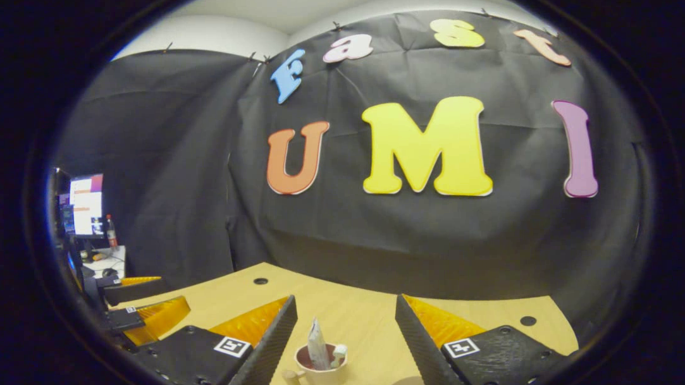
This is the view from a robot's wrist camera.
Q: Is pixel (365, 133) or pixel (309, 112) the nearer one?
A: pixel (365, 133)
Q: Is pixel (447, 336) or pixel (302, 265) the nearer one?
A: pixel (447, 336)
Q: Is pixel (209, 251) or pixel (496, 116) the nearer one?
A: pixel (496, 116)
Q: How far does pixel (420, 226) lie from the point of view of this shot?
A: about 48.0cm
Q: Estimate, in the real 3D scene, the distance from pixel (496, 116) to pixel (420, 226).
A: about 40.0cm
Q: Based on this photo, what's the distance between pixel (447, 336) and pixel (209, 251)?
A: about 106.4cm
